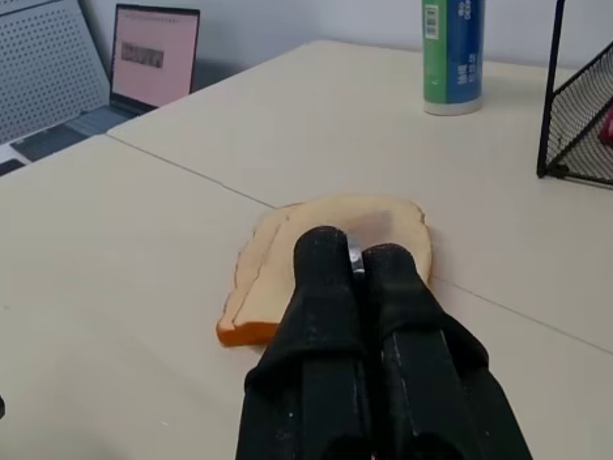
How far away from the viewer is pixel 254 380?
6.6 centimetres

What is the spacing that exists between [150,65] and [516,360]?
97.2cm

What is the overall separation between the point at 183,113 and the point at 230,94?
0.069 meters

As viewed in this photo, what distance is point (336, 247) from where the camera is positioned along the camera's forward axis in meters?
0.092

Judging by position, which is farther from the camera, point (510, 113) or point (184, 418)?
point (510, 113)

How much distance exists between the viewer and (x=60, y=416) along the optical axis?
0.920 feet

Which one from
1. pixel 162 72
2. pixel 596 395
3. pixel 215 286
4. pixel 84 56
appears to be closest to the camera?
pixel 596 395

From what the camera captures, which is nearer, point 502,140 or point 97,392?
point 97,392

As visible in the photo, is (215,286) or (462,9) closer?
(215,286)

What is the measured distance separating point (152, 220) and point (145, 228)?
0.012 m

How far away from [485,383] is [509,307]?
0.249 m

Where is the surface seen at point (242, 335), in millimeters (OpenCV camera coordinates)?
(-36, 60, 292)

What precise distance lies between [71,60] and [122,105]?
40.8cm

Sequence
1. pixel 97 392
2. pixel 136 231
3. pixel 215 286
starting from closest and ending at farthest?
pixel 97 392, pixel 215 286, pixel 136 231

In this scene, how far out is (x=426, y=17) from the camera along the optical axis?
47.9cm

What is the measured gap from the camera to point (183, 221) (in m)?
0.432

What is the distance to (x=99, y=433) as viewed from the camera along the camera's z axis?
0.267 metres

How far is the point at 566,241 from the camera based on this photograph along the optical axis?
0.338 meters

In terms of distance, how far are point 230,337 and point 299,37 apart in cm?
68.4

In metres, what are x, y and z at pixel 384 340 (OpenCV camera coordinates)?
(0.010, 0.015, 0.069)

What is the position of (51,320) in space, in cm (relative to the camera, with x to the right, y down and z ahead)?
(-17.5, 6.2, 35.0)

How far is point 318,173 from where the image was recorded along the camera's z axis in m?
0.465

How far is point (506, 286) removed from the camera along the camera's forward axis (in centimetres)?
31.2
